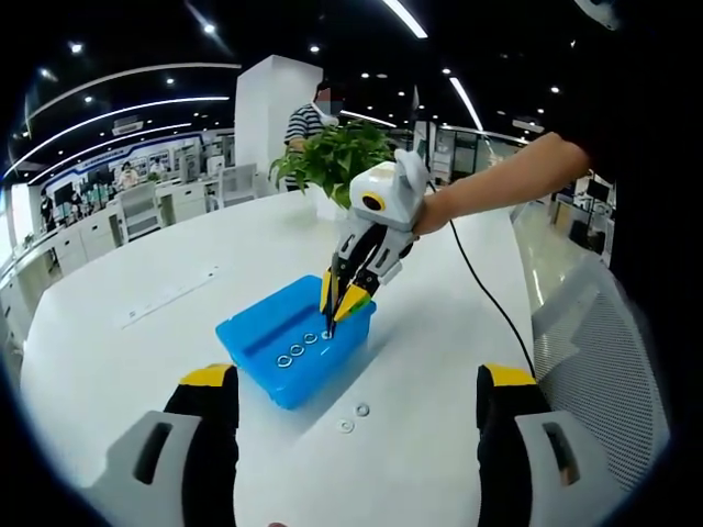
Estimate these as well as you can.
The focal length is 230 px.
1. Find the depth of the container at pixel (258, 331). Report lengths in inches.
About 11.0 inches.
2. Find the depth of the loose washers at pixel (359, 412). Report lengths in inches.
About 8.0 inches.
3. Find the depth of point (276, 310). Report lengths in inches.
About 11.8 inches.
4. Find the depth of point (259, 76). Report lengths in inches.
About 91.3 inches.
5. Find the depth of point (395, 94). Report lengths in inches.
About 163.3 inches.
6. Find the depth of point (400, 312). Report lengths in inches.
About 14.1 inches.
